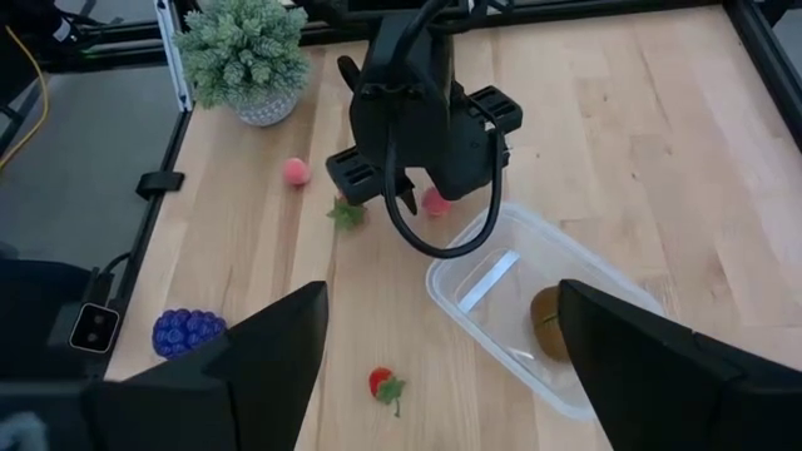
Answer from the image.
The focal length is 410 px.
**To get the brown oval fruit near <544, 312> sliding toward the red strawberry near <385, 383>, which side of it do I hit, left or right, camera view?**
right

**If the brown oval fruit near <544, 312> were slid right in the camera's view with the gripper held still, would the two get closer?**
no

